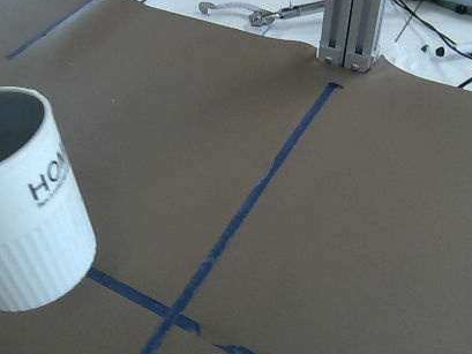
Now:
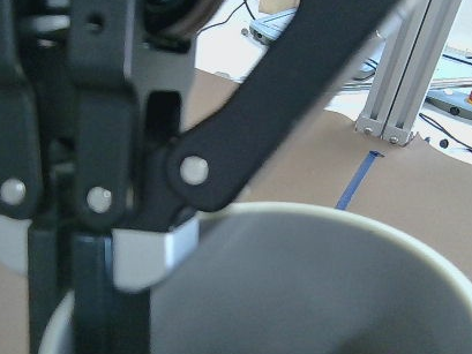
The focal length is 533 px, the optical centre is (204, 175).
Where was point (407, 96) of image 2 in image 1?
[362, 17]
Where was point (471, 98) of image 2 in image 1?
out of view
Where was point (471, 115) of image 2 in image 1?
out of view
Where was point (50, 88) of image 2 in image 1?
out of view
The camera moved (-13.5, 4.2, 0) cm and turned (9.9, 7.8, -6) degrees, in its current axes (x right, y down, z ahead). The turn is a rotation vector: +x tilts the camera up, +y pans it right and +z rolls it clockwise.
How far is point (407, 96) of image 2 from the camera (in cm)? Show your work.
In image 1: (362, 17)
Lens distortion: small
With the camera's turn undone = (362, 17) rotated by (-9.9, -7.8, 6) degrees = (292, 129)
Parallax in x = 292 − 407 = -115 px
Pixels from centre = 292 − 204 = 88 px
Depth = (focal length × move right − pixels from centre × move ahead) / parallax = (533 × (-13.5) − 88 × 0) / (-115) = (-7195.5 − 0) / (-115) = -7195.5 / (-115) = 62.6 cm
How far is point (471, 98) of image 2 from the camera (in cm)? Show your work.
In image 1: out of view, so can't triangulate
Depth ≈ 95.2 cm
